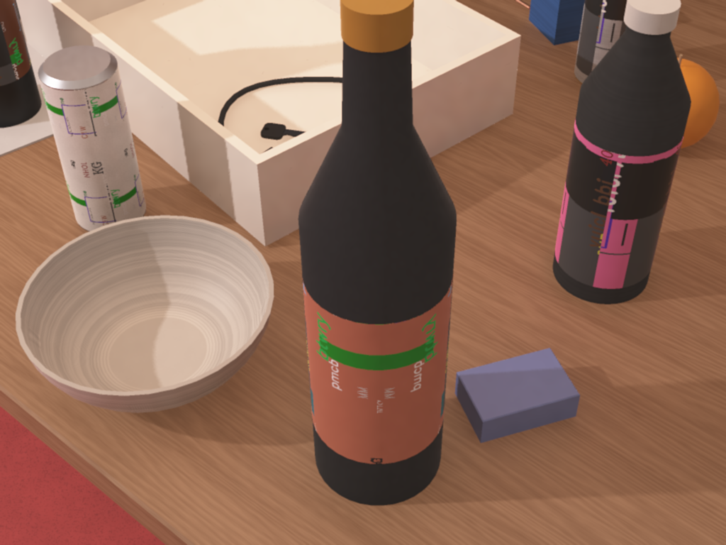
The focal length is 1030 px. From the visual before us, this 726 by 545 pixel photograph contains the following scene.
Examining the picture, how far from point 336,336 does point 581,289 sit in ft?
0.859

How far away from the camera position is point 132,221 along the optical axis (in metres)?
0.697

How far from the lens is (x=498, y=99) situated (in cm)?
85.2

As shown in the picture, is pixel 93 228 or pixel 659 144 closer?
pixel 659 144

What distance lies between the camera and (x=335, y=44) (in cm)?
95.7

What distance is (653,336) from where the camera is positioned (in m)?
0.689

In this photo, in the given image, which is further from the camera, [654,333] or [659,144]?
[654,333]

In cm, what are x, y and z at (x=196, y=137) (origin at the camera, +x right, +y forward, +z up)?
(-12.4, 76.4, 10.0)

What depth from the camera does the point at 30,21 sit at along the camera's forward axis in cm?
93.5

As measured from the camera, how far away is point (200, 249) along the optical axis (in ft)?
2.314

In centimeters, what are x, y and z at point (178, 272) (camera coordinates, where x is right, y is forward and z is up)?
(-12.7, 71.1, 0.0)

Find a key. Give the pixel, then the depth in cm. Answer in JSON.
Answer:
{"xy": [278, 131], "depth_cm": 85.1}

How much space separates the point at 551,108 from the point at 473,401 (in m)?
0.356

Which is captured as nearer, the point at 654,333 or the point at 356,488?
the point at 356,488

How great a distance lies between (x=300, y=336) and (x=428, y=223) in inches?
9.60

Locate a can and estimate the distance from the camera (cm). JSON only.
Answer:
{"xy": [93, 135], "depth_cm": 70.5}

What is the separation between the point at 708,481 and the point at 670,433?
38 millimetres

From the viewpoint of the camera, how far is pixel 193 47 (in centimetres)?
95.5

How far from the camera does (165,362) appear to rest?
2.201 feet
